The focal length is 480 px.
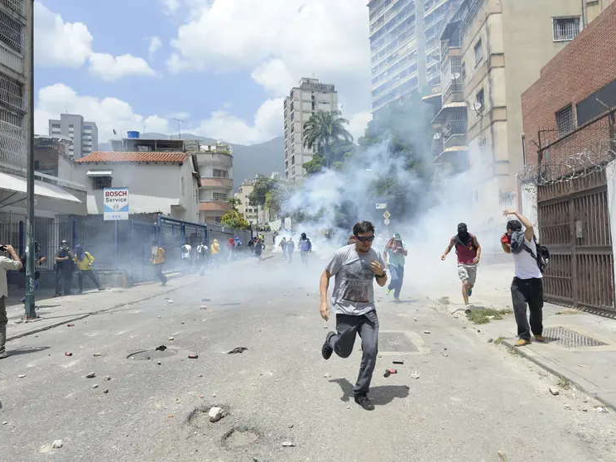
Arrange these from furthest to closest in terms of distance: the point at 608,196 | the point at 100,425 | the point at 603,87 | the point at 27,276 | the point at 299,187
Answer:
the point at 299,187 → the point at 603,87 → the point at 27,276 → the point at 608,196 → the point at 100,425

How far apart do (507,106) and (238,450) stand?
24684 millimetres

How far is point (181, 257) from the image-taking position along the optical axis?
22846 mm

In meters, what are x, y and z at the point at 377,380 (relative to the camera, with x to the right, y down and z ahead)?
(0.73, 1.56, 5.04)

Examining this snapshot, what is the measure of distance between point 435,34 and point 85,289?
67.8m

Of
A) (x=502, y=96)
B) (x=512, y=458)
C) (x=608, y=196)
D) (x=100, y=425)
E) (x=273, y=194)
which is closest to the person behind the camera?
(x=512, y=458)

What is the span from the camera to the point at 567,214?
28.6ft

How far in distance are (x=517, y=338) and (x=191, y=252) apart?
61.1 feet

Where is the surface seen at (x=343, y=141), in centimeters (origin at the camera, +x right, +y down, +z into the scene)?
(433, -1103, 5916)

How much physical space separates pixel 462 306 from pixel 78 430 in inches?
316

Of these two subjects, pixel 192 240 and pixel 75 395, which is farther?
pixel 192 240

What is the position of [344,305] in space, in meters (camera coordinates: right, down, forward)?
(0.35, 0.71, 4.55)

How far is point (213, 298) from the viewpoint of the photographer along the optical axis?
12.9 metres

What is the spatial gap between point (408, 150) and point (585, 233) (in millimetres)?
32211

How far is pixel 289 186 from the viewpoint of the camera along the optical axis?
65297mm

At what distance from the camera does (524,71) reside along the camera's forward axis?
24300mm

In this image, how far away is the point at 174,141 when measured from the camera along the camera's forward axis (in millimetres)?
50944

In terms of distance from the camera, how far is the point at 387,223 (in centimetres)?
2444

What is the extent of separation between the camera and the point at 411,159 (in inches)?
1540

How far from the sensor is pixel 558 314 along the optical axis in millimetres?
8308

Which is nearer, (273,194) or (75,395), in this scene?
(75,395)

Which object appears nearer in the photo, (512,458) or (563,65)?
(512,458)

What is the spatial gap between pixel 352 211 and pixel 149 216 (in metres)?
19.3
